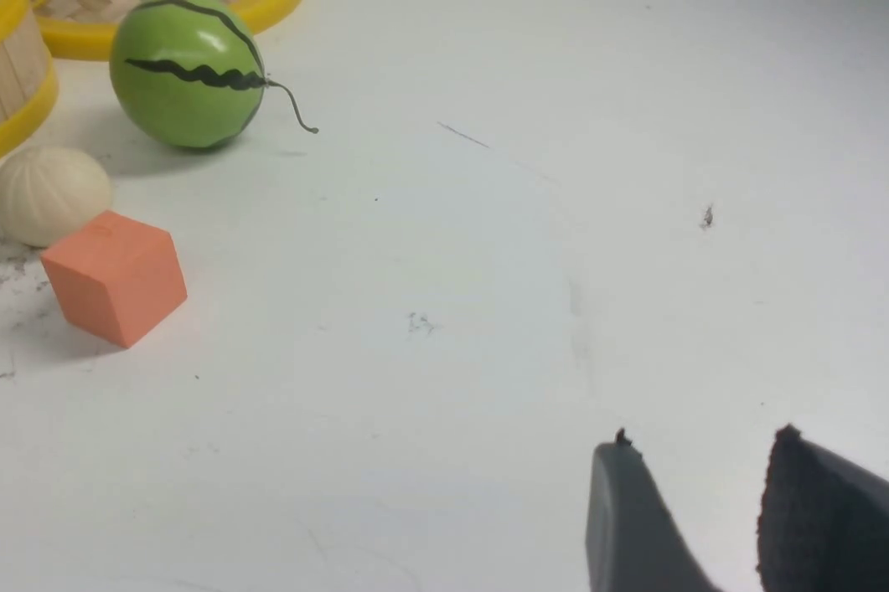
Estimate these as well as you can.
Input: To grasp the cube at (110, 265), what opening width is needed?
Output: ~2.1 inches
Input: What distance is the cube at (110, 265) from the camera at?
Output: ~11.2 inches
